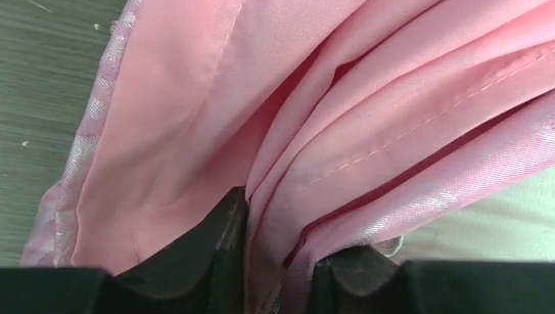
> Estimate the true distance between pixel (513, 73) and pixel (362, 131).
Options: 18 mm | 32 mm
32 mm
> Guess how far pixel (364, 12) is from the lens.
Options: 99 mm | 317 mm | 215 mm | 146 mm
99 mm
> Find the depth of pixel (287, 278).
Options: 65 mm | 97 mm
97 mm
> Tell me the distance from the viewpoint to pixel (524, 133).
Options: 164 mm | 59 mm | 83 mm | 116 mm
83 mm
